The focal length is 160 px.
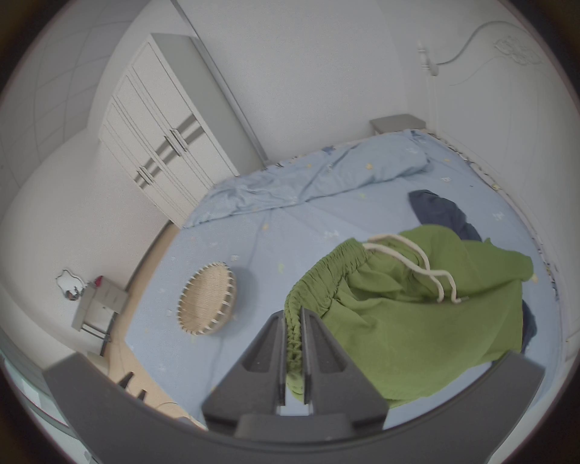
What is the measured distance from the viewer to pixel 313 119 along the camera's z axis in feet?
4.184

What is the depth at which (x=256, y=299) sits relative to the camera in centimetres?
46.5

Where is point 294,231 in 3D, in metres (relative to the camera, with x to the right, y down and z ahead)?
(0.018, -0.004, 0.599)

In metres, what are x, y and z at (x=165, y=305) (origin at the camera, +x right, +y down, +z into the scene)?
(-0.623, 0.368, 0.615)

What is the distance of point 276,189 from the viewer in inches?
30.15

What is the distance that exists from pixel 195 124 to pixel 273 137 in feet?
2.545

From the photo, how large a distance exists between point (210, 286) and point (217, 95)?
1587mm

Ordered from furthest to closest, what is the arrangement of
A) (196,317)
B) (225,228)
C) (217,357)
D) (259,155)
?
(259,155)
(225,228)
(196,317)
(217,357)

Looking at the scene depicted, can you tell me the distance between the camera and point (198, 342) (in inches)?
16.74

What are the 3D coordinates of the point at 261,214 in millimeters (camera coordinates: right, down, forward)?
(-140, -93, 776)

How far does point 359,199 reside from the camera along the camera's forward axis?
0.574 meters

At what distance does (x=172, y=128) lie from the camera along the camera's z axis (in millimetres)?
979

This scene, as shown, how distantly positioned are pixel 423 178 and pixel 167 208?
8.406 feet

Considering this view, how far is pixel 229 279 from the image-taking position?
17.64 inches

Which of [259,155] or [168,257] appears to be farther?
[259,155]

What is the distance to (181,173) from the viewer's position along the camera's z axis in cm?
133.6

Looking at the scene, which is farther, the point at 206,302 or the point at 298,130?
the point at 298,130

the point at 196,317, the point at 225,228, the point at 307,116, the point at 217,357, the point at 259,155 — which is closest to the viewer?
the point at 217,357

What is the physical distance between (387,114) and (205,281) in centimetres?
186.0

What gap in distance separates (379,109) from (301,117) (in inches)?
29.02

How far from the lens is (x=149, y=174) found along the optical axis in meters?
1.373

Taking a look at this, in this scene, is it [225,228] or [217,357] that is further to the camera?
[225,228]

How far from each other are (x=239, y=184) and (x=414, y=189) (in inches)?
38.68
